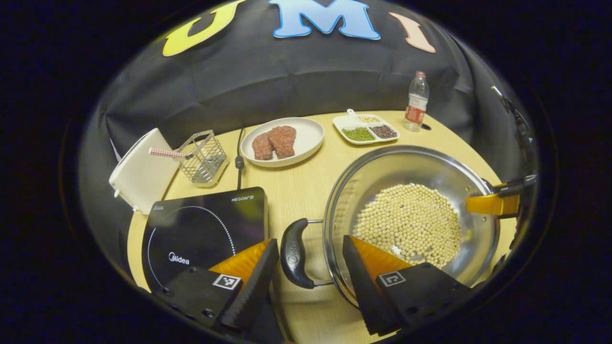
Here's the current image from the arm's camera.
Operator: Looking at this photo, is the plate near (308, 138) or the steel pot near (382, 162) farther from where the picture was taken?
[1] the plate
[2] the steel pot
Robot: 1
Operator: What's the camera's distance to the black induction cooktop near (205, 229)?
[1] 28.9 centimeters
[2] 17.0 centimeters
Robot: 2
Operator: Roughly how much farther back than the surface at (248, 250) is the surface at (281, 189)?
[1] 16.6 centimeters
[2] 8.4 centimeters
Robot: 1
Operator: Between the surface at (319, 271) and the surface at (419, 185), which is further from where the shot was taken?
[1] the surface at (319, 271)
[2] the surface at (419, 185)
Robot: 2
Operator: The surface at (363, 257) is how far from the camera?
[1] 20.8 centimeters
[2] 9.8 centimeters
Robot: 2
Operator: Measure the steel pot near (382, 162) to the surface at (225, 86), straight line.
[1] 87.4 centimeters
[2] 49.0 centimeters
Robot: 2
